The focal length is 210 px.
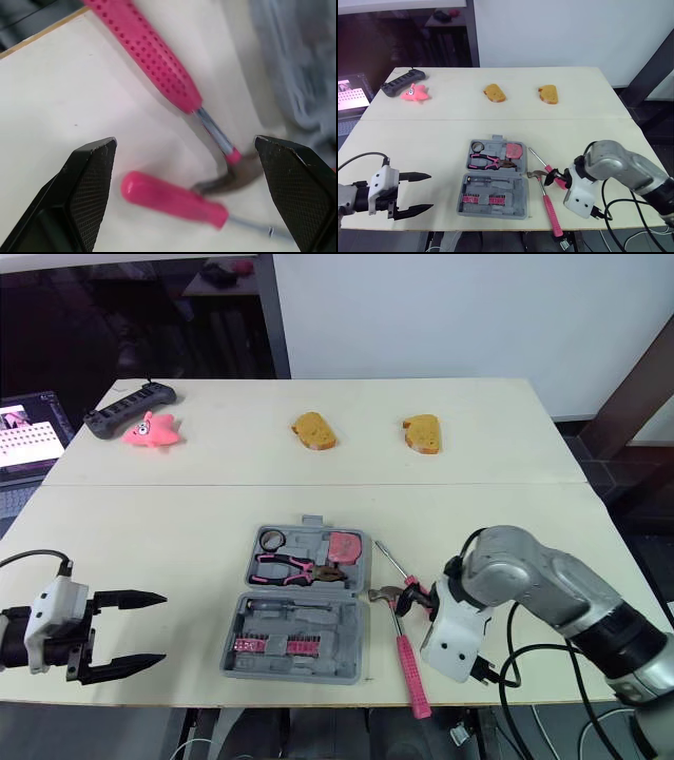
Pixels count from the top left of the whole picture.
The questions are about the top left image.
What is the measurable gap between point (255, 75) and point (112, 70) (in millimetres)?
93

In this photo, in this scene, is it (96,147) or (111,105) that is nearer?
(96,147)

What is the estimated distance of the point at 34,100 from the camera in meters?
0.12

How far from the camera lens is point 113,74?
125 millimetres

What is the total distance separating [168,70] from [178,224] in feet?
0.38

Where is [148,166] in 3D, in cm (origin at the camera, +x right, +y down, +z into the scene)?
(-1.4, 2.8, 14.3)

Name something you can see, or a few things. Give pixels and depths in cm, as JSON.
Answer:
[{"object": "pink-handled screwdriver", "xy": [171, 200], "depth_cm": 13.7}]

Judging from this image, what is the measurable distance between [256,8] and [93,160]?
12.4 cm

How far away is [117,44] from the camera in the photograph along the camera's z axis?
0.12 m

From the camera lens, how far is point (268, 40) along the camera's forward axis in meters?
0.13

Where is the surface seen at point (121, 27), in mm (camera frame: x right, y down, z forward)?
(-27, -56, 116)

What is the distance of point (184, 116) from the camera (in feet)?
0.46

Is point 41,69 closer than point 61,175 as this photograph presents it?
No

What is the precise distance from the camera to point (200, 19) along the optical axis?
0.12 metres

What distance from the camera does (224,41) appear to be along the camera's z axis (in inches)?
5.10

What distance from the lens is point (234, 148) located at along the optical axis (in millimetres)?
148

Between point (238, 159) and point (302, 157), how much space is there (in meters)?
0.08
